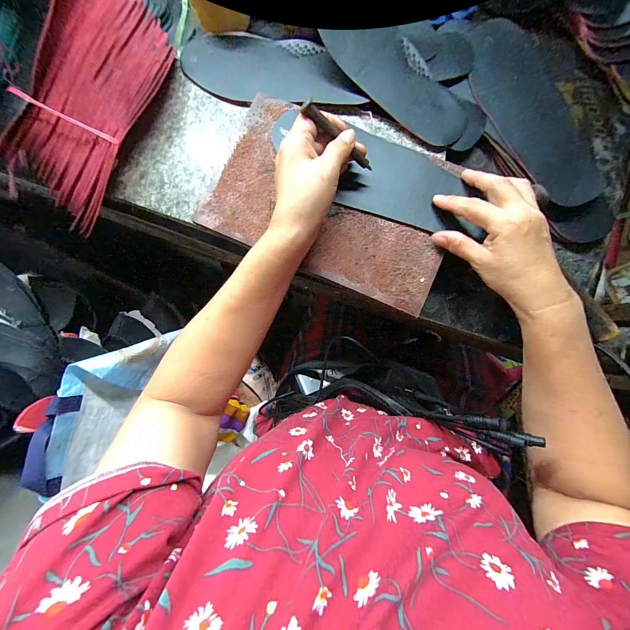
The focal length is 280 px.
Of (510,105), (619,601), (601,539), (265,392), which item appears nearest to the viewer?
(619,601)

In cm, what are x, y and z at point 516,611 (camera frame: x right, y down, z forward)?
(11.2, 16.4, 15.3)

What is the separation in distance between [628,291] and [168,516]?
1190 millimetres

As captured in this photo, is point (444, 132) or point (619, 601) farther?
point (444, 132)

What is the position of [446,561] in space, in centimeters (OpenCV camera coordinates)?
(8.1, 15.2, 17.0)

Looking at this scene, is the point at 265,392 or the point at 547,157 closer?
the point at 547,157

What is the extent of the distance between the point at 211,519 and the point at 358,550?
92 millimetres

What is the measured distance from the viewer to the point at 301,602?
0.433ft

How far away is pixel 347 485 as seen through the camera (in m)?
0.208

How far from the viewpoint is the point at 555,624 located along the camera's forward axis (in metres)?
0.152

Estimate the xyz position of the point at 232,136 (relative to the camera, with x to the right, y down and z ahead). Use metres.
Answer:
(-0.106, -0.229, 0.352)

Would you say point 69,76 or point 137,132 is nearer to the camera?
point 69,76

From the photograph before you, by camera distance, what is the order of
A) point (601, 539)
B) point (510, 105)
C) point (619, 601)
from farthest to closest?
point (510, 105), point (601, 539), point (619, 601)

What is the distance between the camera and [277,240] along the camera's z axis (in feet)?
0.814

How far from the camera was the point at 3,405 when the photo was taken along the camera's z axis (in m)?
0.431

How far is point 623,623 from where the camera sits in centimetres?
15.8

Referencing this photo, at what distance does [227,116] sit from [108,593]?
0.451 metres

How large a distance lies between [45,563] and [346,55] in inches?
19.77

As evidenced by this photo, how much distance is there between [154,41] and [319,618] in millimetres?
559

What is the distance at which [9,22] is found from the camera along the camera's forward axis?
303 millimetres

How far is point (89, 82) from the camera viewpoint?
0.309 meters

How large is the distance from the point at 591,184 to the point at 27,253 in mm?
922

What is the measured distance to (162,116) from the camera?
36.2 centimetres
